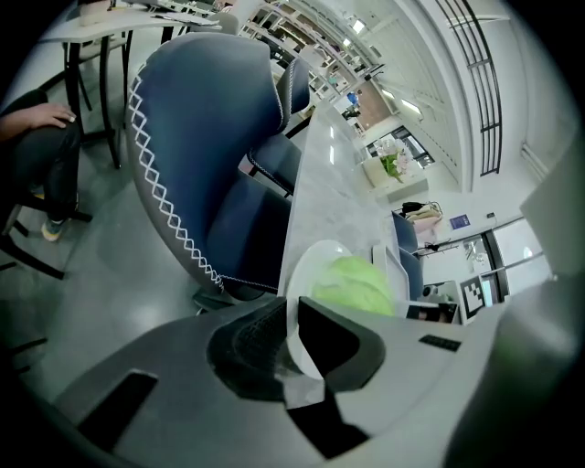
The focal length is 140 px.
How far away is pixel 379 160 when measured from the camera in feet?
1.501

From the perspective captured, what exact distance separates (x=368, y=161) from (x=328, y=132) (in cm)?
24.1

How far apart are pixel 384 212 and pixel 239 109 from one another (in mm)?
643

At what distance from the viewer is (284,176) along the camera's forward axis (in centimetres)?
63.4

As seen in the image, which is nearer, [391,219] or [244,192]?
[244,192]

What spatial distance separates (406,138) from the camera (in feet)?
12.416

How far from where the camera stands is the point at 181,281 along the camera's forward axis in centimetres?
59.9

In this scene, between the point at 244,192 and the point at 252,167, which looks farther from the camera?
the point at 252,167

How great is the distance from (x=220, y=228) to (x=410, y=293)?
2.734 feet

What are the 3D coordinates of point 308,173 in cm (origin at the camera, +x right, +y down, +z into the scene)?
(2.7, -9.8, 21.6)

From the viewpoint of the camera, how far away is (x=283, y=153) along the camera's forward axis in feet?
2.230

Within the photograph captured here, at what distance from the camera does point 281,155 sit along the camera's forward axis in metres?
0.661

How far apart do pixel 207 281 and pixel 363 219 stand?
0.344m

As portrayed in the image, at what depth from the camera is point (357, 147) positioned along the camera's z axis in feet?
1.993

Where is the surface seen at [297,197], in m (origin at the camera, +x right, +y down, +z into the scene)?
(0.007, -0.046, 0.180)

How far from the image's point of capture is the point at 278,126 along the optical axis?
1.168ft

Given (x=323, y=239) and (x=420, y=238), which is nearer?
(x=323, y=239)
